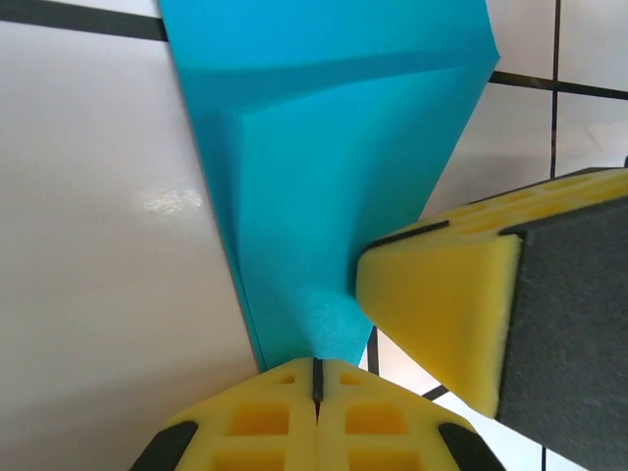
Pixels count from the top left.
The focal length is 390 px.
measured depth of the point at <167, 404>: 0.08 metres
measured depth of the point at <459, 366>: 0.07 metres
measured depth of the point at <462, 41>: 0.11 metres
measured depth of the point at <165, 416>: 0.08 metres
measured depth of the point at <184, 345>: 0.08 metres
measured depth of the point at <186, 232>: 0.08 metres
